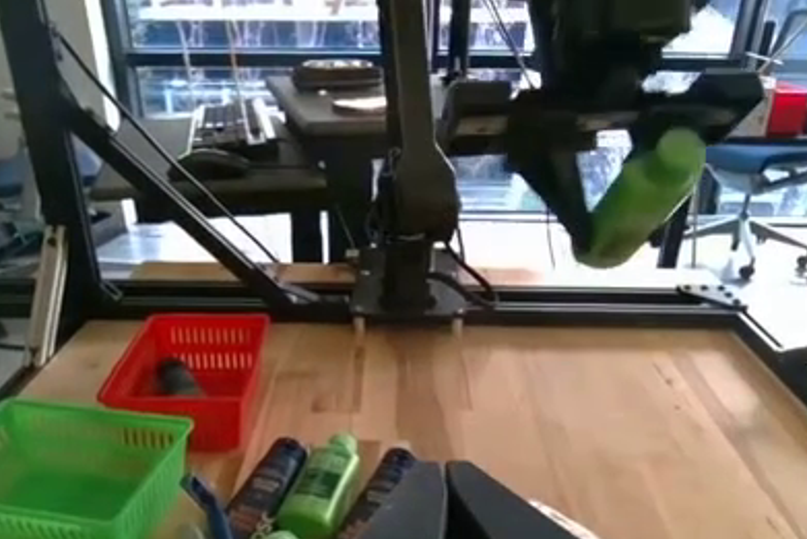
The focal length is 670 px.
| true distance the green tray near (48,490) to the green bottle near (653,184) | 45.2 cm |
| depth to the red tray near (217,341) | 63.3 cm |
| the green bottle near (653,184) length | 9.0 cm |
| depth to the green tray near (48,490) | 48.8 cm |
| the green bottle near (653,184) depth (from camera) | 35.3 cm |
